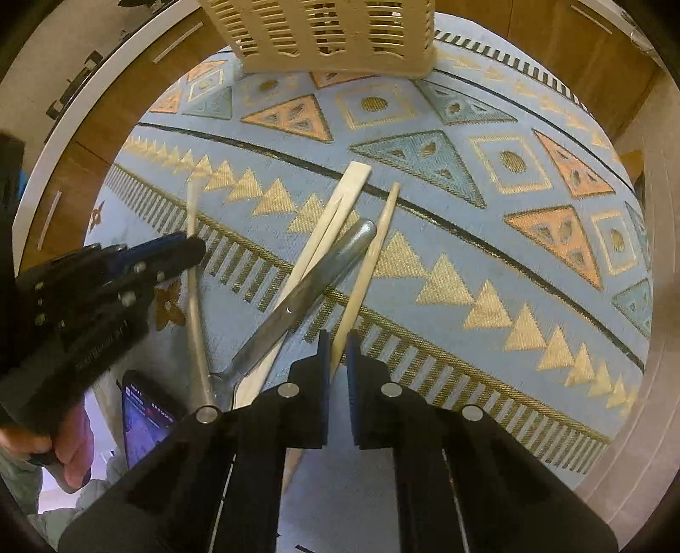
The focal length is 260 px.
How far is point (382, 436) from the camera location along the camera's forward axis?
0.07m

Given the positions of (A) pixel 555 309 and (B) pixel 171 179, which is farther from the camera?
(B) pixel 171 179

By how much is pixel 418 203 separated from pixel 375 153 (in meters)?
0.04

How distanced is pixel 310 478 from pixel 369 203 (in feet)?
0.54

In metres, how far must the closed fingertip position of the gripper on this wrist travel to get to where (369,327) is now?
0.02

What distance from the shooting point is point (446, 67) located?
15.1 cm

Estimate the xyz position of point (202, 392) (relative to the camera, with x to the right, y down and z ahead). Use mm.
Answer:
(-89, 75, 142)

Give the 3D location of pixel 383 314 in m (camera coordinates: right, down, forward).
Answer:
(0.022, 0.019, 0.130)

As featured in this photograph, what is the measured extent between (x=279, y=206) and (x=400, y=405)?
0.421 ft

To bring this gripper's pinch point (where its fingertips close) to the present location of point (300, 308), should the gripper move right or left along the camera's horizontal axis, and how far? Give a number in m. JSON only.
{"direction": "left", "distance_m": 0.021}

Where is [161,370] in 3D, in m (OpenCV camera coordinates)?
(-0.130, 0.069, 0.151)

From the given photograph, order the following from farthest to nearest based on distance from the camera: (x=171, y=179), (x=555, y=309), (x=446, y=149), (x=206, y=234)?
1. (x=171, y=179)
2. (x=206, y=234)
3. (x=446, y=149)
4. (x=555, y=309)

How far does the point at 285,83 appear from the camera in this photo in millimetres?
177

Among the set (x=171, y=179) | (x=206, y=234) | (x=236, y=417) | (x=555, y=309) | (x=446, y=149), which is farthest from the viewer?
(x=171, y=179)

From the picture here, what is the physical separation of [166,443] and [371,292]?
0.11 meters

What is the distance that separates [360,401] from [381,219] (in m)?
0.10

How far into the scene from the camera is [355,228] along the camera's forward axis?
0.456 feet

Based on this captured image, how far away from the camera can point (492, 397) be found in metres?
0.11

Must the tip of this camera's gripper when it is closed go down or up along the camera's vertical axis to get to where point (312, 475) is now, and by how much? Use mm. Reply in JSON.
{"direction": "down", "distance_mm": 78}

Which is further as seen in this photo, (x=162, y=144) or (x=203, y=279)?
(x=162, y=144)

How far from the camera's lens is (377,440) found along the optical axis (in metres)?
0.06

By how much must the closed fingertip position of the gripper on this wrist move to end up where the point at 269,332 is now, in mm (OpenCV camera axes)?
(-39, -6, 8)

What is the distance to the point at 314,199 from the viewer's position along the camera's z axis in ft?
0.49

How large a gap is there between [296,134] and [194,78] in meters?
0.22

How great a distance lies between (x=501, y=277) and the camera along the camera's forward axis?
12.1 cm

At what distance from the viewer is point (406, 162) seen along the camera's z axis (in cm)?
14.2

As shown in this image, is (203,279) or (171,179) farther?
(171,179)
